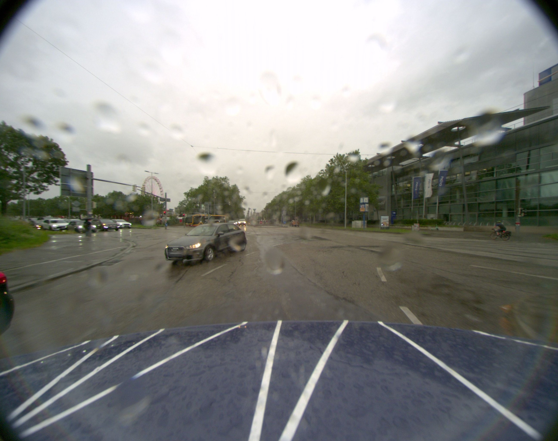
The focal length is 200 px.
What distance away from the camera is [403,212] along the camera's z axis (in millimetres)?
55648

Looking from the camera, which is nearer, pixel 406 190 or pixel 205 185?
pixel 406 190

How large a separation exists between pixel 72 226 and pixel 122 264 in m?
23.9

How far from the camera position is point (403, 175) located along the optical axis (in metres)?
55.8

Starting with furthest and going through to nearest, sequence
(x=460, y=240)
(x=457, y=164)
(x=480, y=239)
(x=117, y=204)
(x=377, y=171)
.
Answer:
(x=377, y=171)
(x=117, y=204)
(x=457, y=164)
(x=480, y=239)
(x=460, y=240)

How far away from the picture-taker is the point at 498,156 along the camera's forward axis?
1362 inches

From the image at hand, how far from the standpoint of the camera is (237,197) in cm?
6646

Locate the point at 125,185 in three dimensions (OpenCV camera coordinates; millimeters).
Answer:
(-17626, -4265, 22280)

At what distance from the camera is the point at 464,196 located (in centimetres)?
4020

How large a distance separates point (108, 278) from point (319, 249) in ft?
27.0

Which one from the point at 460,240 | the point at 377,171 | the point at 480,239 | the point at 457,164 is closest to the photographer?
the point at 460,240

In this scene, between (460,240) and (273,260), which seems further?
(460,240)

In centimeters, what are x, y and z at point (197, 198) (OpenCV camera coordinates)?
(-2616, -768, 6195)

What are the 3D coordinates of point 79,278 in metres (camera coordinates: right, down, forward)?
(-6.19, 1.72, 6.04)

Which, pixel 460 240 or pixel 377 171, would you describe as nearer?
pixel 460 240

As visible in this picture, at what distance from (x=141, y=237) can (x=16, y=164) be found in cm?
2124

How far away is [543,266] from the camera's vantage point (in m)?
6.98

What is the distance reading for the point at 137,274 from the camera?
250 inches

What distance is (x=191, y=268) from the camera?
6.92 metres

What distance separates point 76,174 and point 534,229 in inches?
2194

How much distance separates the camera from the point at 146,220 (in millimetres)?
62263

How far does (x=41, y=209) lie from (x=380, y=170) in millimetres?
133489

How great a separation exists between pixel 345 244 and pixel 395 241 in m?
4.73
